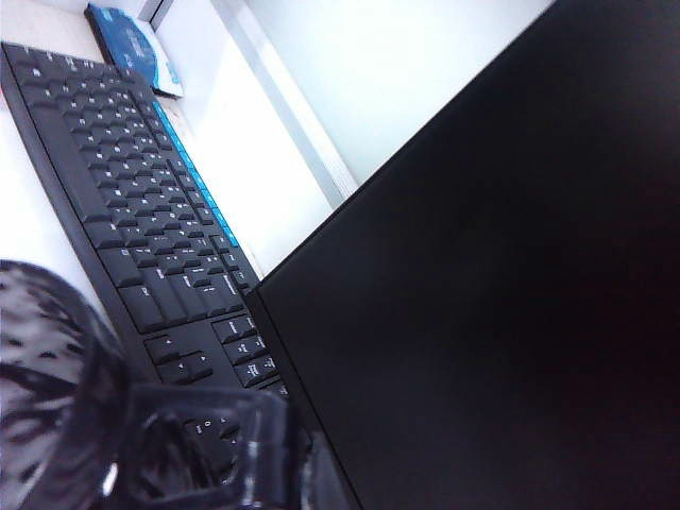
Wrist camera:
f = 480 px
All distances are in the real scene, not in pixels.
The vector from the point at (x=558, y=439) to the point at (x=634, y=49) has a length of 6.4 inches.
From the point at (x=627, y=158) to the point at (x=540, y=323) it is 3.0 inches.
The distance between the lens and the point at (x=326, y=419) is 11.6 inches.
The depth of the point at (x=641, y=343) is 7.5 inches.
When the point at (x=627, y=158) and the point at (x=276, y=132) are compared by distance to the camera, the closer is the point at (x=627, y=158).
